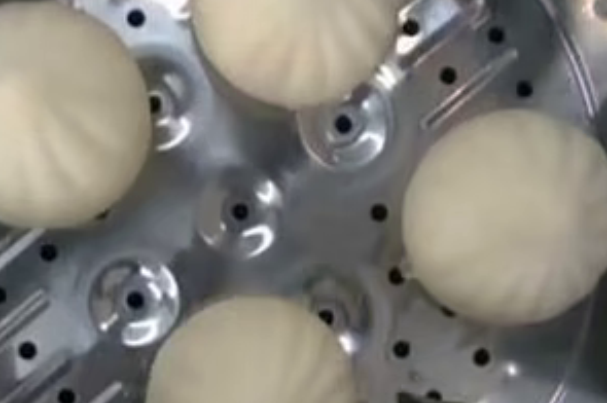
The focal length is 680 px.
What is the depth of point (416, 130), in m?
0.26
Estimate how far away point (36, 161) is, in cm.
21.2
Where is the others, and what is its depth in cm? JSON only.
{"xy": [40, 110], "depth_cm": 20.8}
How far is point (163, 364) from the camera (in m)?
0.25
